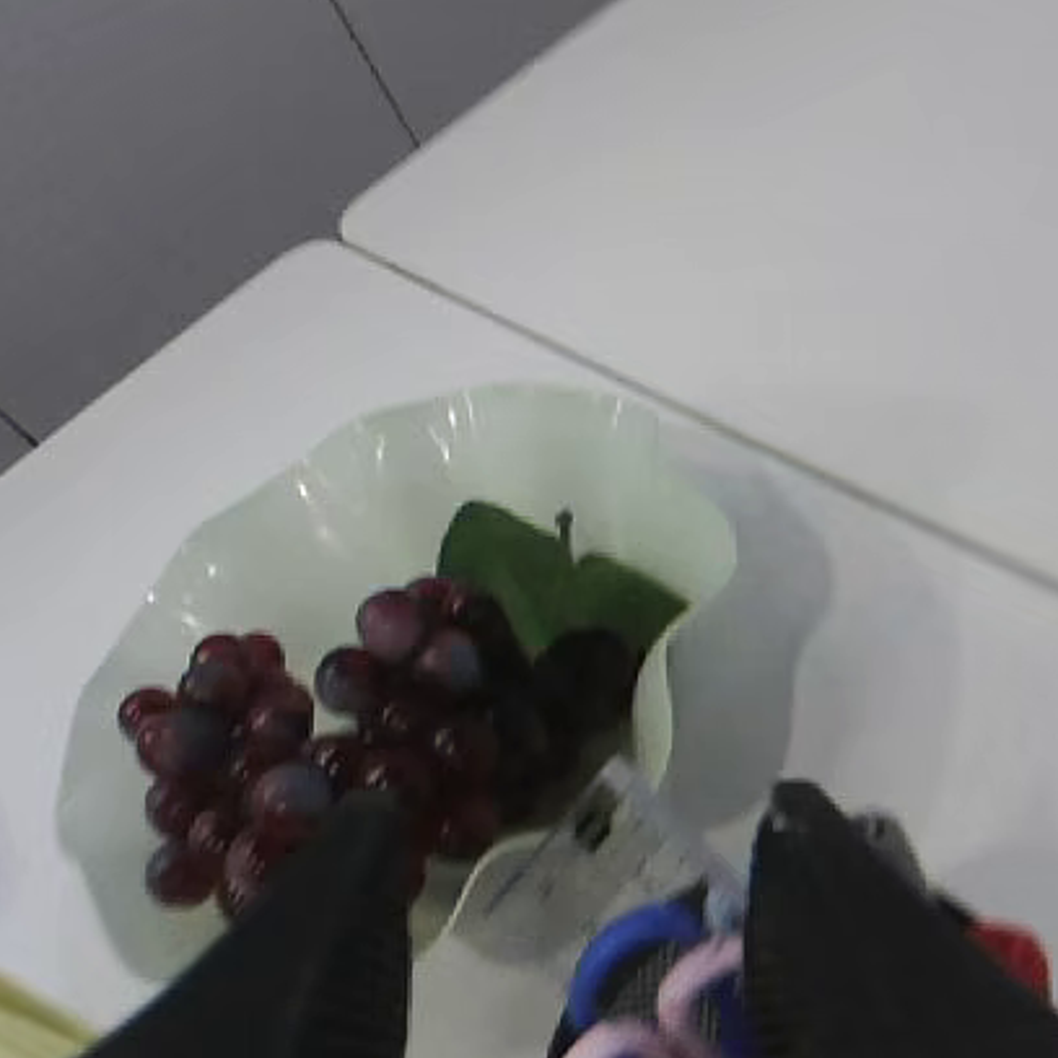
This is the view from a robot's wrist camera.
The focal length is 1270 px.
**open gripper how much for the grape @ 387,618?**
Approximately 1.8 centimetres.

